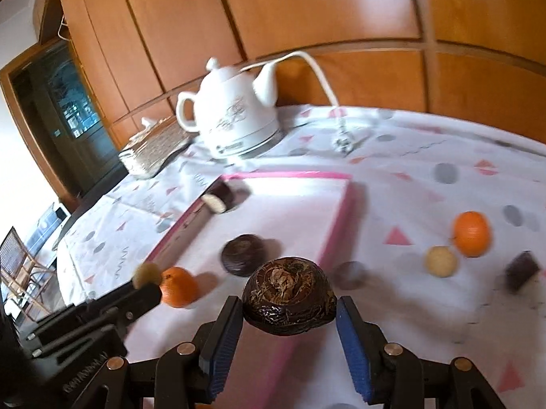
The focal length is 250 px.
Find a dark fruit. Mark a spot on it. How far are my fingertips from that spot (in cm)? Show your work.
Where the fingertips would meet: at (291, 303), depth ≈ 12.9 cm
Dark fruit: at (289, 301), depth ≈ 11.2 cm
Forward = object depth - fingertip depth = 11.2 - 12.9 = -1.7 cm
Right of the fingertips ≈ -0.1 cm
Down from the fingertips ≈ -0.6 cm
Distance = √(forward² + right² + down²) = √((-1.7)² + (-0.1)² + (-0.6)²) = 1.8 cm
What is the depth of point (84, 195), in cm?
292.0
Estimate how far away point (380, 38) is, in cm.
29.5
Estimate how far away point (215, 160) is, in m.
0.46
